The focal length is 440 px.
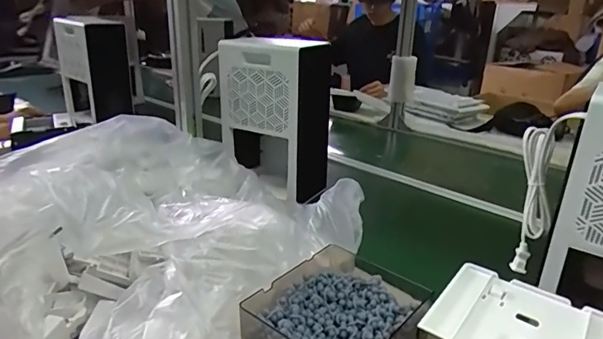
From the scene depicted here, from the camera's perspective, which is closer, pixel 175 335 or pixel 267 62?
pixel 175 335

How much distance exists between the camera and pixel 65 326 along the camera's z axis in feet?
1.717

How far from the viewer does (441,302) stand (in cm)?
45.0

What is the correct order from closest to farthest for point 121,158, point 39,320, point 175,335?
1. point 175,335
2. point 39,320
3. point 121,158

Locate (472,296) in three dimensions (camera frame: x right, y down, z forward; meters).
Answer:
(0.180, 0.133, 0.462)

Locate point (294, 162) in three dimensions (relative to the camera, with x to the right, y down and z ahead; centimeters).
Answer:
(-1.5, -1.5, 95.2)

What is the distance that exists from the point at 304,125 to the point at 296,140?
0.035 m

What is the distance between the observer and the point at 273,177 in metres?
1.089

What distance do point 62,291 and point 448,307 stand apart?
0.484 metres

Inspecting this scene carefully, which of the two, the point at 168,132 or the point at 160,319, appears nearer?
the point at 160,319

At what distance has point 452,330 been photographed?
415mm

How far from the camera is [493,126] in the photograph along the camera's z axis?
5.404 feet

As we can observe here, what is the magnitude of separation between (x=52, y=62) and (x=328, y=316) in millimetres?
2284

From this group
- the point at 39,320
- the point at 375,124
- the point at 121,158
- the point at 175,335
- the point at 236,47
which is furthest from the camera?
the point at 375,124

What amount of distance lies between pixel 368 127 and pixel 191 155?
3.394ft

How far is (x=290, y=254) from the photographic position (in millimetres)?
521

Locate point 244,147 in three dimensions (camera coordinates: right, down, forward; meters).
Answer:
(-0.145, -0.056, 1.119)

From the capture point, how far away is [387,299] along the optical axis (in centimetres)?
48.7

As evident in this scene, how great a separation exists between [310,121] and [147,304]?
580 mm

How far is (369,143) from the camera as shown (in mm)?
1739

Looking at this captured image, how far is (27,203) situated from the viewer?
56.2 cm

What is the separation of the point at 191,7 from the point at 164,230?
571 mm

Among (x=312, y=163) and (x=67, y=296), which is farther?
(x=312, y=163)
